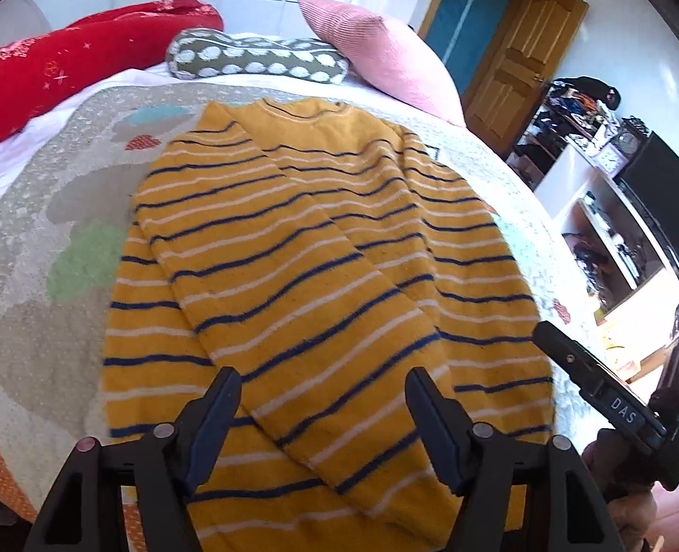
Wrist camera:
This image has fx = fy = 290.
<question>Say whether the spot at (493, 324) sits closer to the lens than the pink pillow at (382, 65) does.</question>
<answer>Yes</answer>
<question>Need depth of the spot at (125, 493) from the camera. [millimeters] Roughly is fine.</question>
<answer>Around 94 millimeters</answer>
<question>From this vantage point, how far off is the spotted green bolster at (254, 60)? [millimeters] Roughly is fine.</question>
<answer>Around 483 millimeters</answer>
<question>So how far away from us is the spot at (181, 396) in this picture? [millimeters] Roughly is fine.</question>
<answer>Around 136 millimeters</answer>
